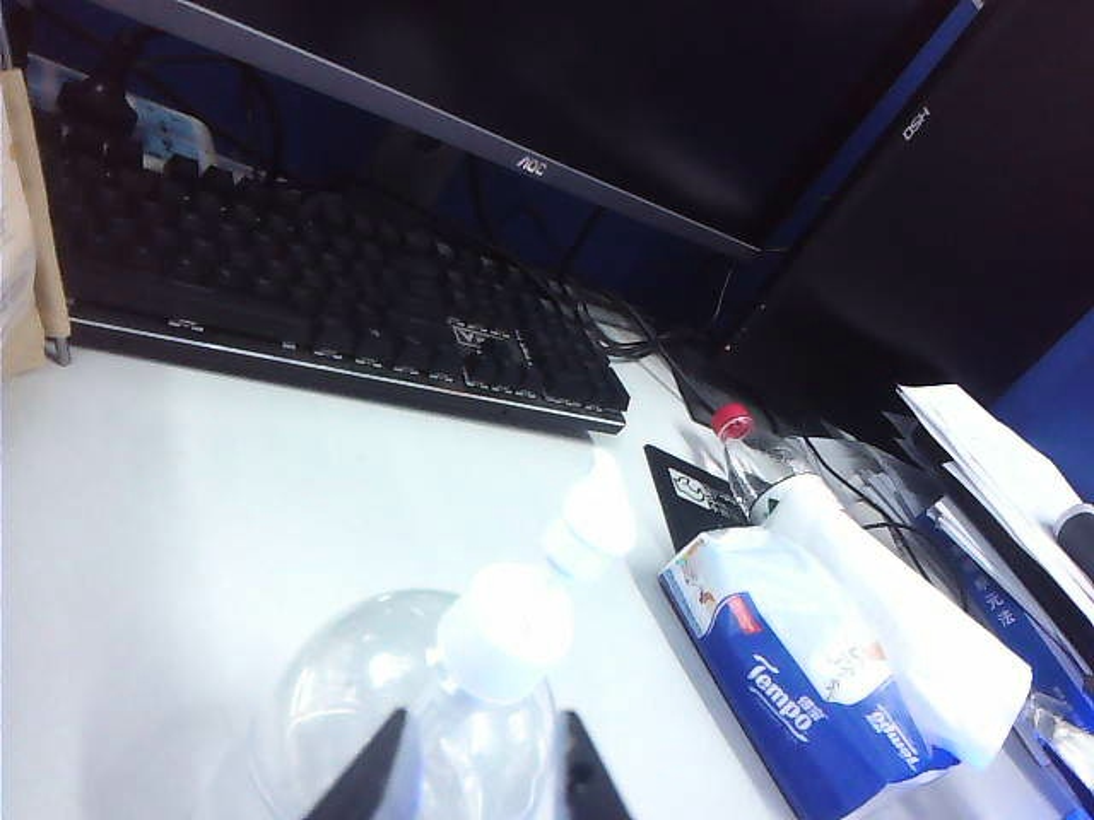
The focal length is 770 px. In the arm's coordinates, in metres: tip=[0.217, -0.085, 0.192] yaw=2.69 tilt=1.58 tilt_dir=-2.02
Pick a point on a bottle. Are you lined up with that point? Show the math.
Bottle: at (368, 685)
Where the gripper would land if lowered straight down: below the picture
Offset right in the picture ≈ 0.005 m
Offset up in the picture ≈ 0.081 m
Picture right, in the arm's axes = (cos(yaw), sin(yaw)) = (cos(2.69), sin(2.69)) = (-0.900, 0.436)
Picture up, in the arm's axes = (-sin(yaw), cos(yaw)) = (-0.436, -0.900)
Move = offset right × picture right + offset up × picture up = 0.005 × (-0.900, 0.436) + 0.081 × (-0.436, -0.900) = (-0.040, -0.071) m
Goal = tip + move = (0.217, -0.085) + (-0.040, -0.071) = (0.177, -0.156) m
Length of the move = √((-0.040)² + (-0.071)²) = 0.081 m
Lined up (within 0.02 m)? 0.081 ≥ 0.02, so no
